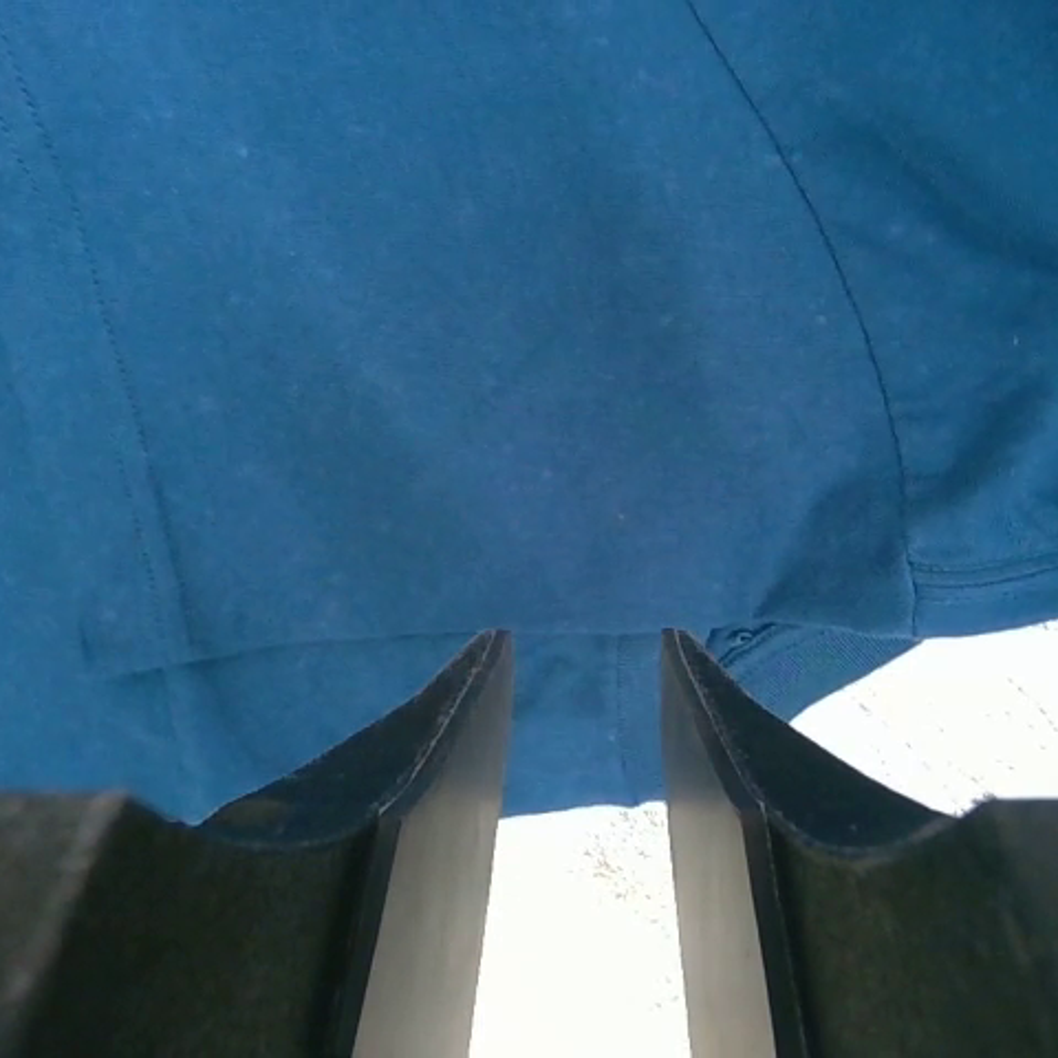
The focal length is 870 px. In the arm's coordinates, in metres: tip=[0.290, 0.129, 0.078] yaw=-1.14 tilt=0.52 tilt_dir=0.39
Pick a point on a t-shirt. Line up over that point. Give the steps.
T-shirt: at (333, 340)
Going straight down, the gripper lands at: (580, 527)
Offset right in the picture ≈ -0.054 m
Offset up in the picture ≈ 0.045 m
Picture right, in the arm's axes = (cos(yaw), sin(yaw)) = (cos(-1.14), sin(-1.14)) = (0.418, -0.909)
Picture up, in the arm's axes = (-sin(yaw), cos(yaw)) = (0.909, 0.418)
Move = offset right · picture right + offset up · picture up = -0.054 · (0.418, -0.909) + 0.045 · (0.909, 0.418) = (0.018, 0.068) m
New position = tip + move = (0.290, 0.129) + (0.018, 0.068) = (0.308, 0.197) m
Distance to move = √(0.018² + 0.068²) = 0.070 m
Lined up already (within 0.02 m)? 0.070 ≥ 0.02, so no
